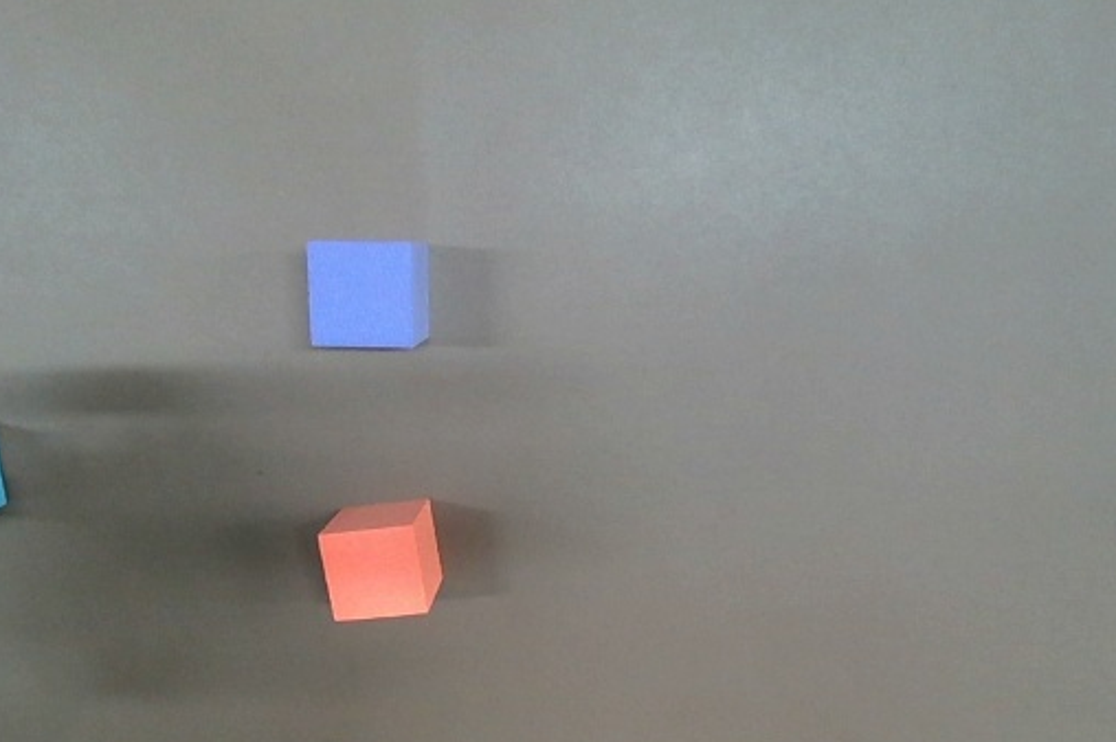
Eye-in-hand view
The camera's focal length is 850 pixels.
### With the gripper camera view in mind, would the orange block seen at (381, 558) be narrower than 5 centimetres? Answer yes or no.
no

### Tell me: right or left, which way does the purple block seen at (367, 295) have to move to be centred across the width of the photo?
right

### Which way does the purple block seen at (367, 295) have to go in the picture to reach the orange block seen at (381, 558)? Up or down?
down

